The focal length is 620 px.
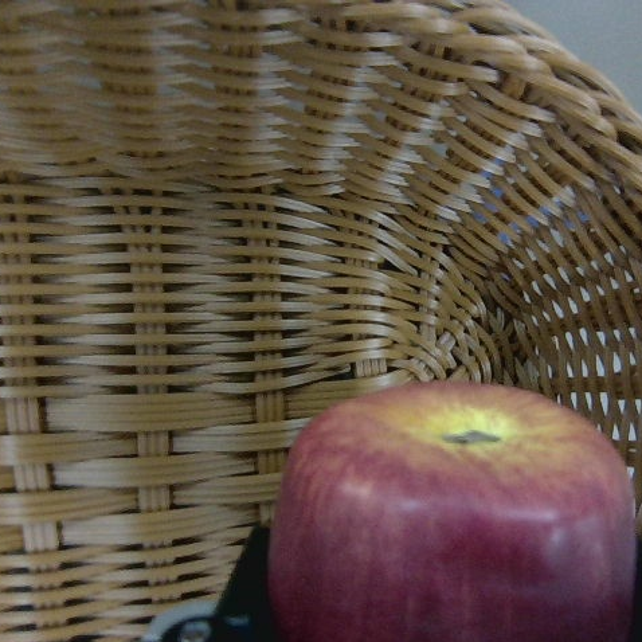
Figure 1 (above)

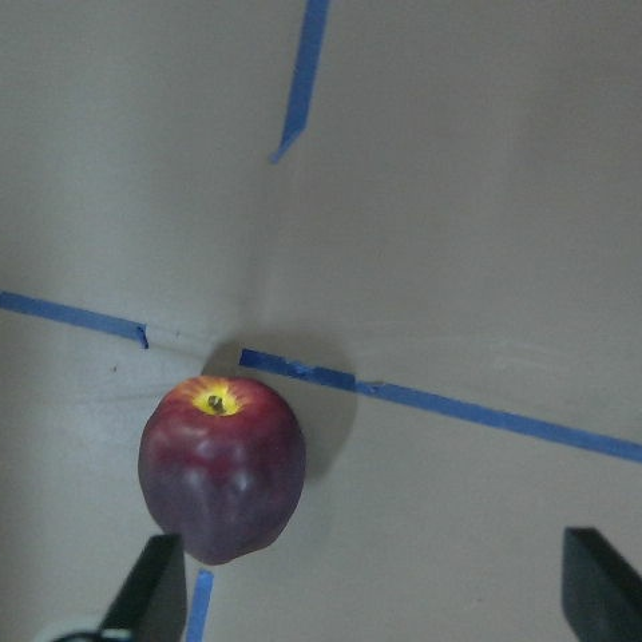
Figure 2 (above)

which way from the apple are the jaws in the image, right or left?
Right
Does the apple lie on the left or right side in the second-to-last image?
Right
